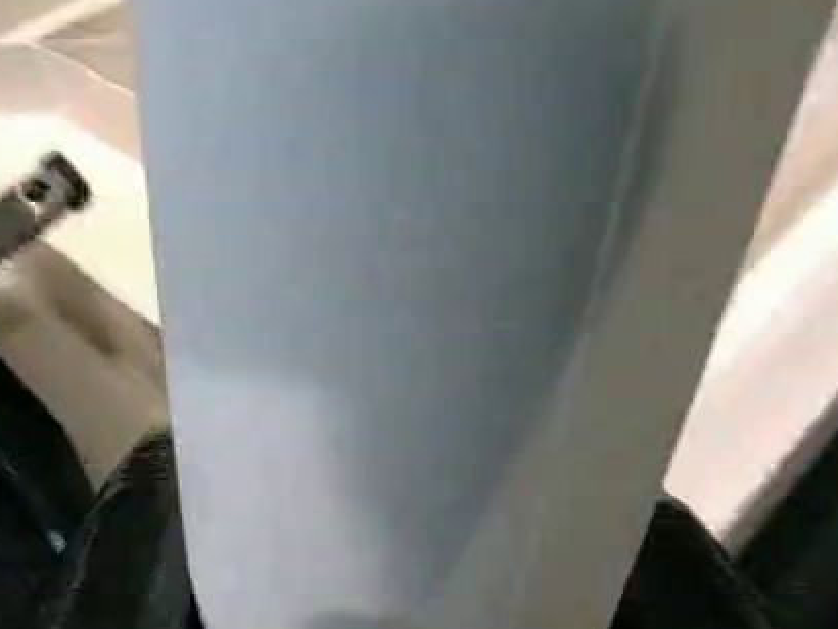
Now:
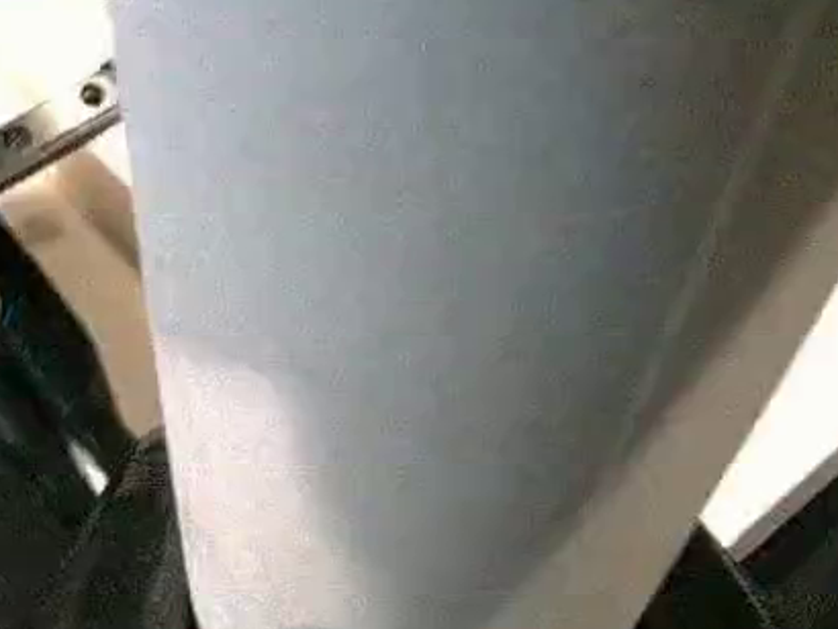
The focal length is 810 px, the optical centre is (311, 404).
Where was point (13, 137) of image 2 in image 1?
out of view
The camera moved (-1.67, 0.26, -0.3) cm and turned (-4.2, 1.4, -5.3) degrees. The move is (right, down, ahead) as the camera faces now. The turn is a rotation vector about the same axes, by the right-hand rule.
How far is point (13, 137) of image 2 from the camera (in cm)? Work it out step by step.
Same point in image 1: out of view, so can't triangulate
Depth by eye ≈ 25.3 cm
